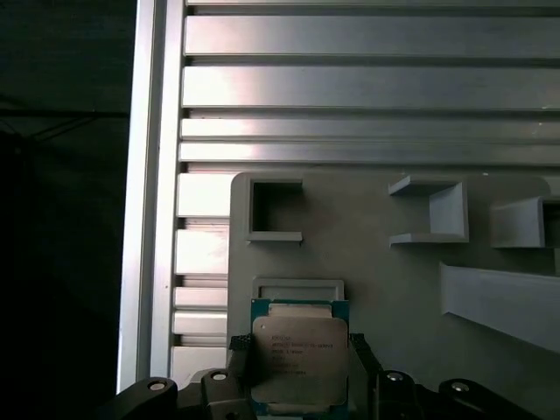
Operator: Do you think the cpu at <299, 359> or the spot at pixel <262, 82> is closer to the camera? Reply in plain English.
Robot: The cpu at <299, 359> is closer to the camera.
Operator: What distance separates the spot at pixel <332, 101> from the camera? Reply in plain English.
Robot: I'd estimate 0.249 m.
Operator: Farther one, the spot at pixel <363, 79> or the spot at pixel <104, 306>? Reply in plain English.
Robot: The spot at pixel <104, 306> is the more distant one.
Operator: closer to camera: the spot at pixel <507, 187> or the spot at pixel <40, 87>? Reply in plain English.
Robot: The spot at pixel <507, 187> is in front.
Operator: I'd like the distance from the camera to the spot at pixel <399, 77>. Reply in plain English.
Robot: Close to 0.250 m.
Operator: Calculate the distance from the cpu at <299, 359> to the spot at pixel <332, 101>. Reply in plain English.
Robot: That's roughly 0.177 m.
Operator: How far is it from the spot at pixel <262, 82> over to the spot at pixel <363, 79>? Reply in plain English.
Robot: 0.074 m
